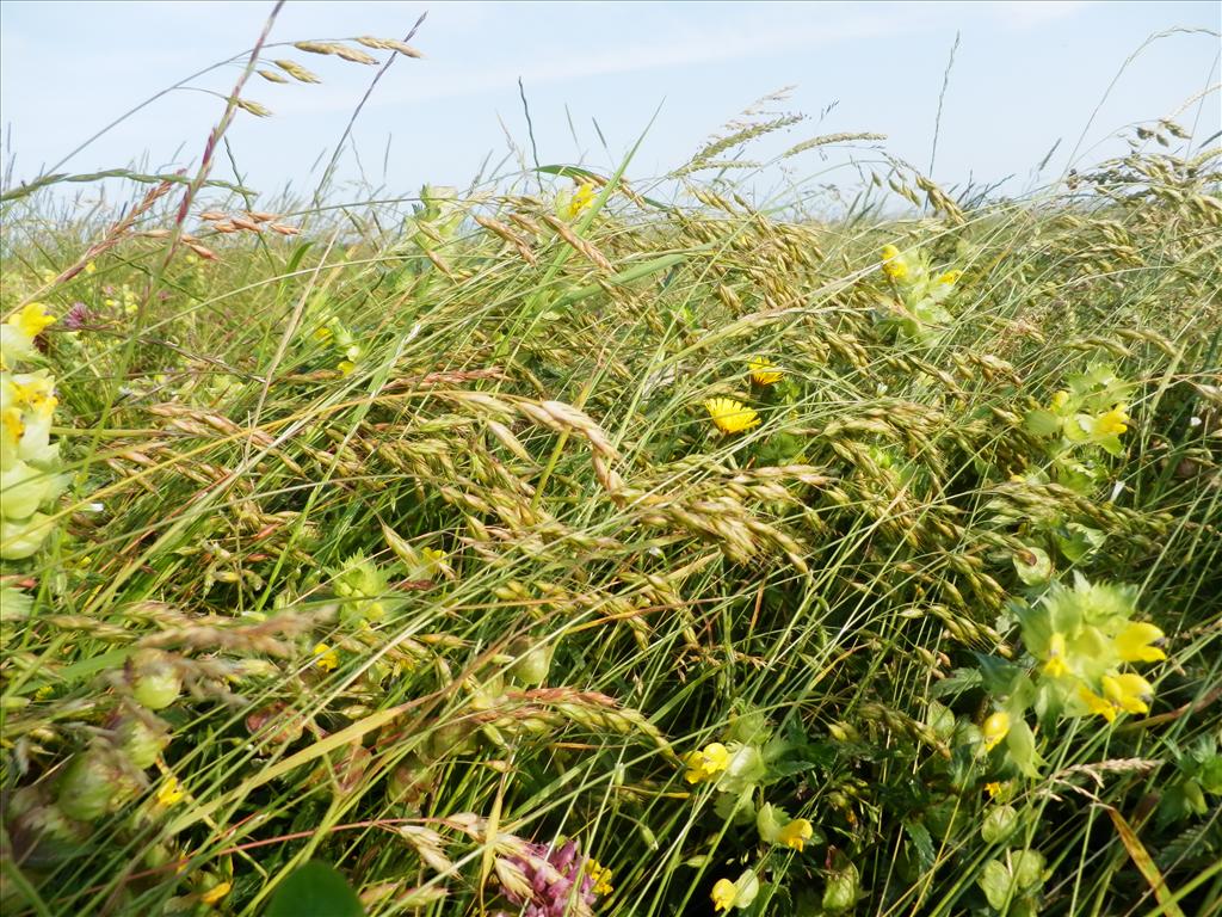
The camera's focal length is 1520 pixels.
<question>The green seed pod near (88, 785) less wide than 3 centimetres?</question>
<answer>yes</answer>
